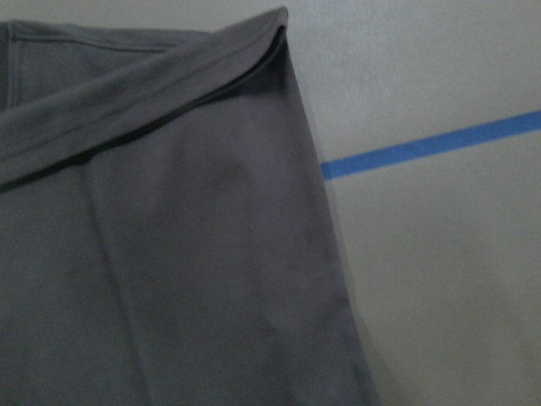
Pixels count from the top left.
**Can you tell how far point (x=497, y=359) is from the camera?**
18.9 centimetres.

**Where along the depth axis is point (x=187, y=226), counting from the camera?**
21.1 centimetres.

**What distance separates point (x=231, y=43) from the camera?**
21.7 centimetres.

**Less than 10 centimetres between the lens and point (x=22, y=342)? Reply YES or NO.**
NO.

